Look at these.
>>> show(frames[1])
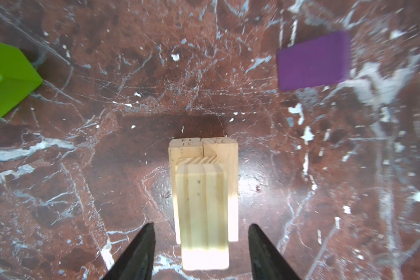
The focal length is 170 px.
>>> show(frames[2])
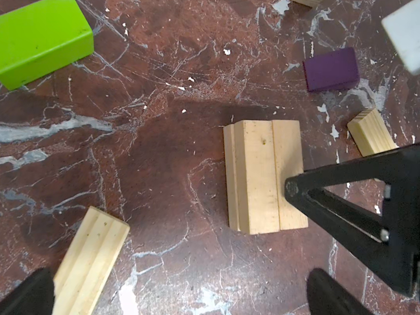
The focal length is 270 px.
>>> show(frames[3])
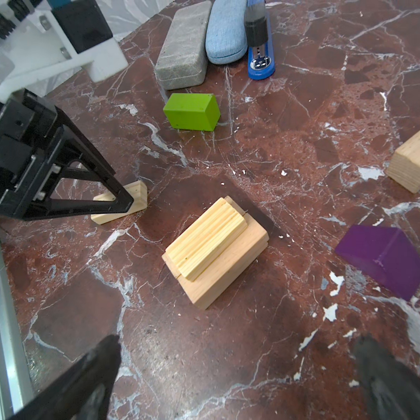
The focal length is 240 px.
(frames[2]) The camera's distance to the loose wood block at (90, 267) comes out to 16 cm.
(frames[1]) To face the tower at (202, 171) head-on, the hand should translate 0 cm to the right and 3 cm up.
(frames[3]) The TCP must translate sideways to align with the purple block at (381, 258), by 10 cm to the right.
